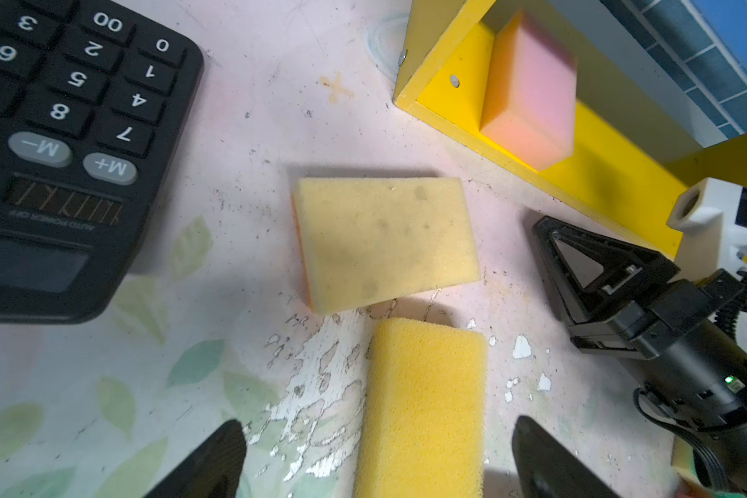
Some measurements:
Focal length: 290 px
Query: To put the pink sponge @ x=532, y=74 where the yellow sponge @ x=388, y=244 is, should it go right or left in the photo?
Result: left
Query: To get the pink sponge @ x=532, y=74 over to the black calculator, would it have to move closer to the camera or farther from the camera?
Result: closer
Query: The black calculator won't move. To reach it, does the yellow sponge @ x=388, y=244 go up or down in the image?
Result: up
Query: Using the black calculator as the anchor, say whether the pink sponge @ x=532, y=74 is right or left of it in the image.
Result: right
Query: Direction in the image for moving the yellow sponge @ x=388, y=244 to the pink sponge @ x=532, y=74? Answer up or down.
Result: up
